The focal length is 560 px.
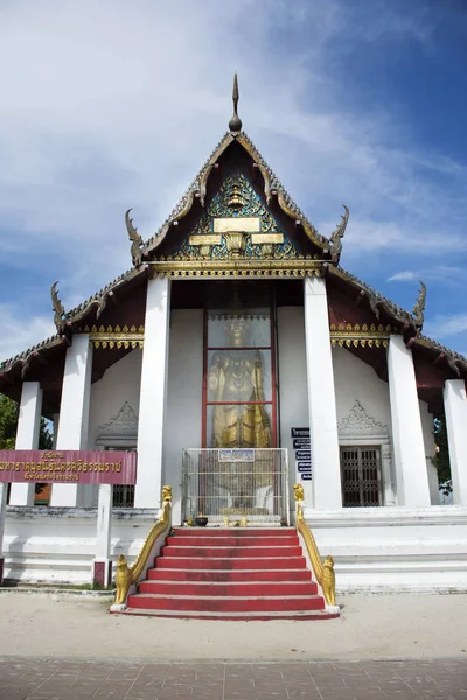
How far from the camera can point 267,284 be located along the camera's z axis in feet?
37.6

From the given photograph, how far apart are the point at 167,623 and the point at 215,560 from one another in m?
1.56

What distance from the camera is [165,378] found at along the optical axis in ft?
32.4

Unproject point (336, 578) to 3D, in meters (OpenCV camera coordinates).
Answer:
(1.43, 3.17, 7.81)

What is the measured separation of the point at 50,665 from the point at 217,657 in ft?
4.41

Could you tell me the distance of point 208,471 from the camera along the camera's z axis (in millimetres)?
10242

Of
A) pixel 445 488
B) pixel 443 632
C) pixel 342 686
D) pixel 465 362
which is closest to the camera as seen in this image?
pixel 342 686

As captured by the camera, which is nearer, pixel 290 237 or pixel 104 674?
pixel 104 674

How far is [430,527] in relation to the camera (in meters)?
8.25

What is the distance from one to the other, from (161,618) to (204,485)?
159 inches

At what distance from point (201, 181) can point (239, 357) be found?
11.6 ft

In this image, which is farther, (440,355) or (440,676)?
(440,355)

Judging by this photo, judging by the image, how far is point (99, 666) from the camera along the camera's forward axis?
4.43 metres

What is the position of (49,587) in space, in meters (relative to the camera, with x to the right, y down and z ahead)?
(-2.49, 3.22, 7.64)

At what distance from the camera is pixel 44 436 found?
23.7 metres

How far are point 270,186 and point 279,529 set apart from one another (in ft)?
20.0

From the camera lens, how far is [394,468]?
36.1 ft

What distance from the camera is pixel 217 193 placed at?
10.9 meters

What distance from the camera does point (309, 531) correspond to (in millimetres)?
7664

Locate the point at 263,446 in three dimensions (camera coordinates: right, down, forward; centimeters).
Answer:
(58, 187, 1092)

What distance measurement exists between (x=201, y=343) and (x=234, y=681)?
8258 mm

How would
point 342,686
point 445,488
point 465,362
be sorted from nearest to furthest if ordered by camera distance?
point 342,686
point 465,362
point 445,488
